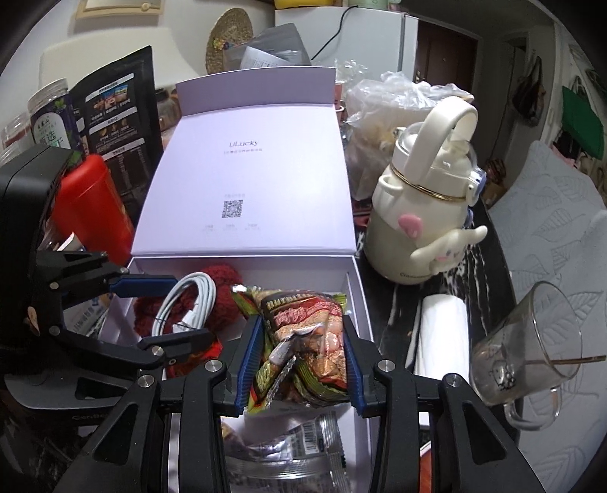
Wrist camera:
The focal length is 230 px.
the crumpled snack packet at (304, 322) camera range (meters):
0.103
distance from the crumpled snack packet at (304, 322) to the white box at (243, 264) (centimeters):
11.5
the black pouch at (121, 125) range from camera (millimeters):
210
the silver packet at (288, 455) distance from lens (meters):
0.102
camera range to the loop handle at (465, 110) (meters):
0.109
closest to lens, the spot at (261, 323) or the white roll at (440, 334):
spot at (261, 323)
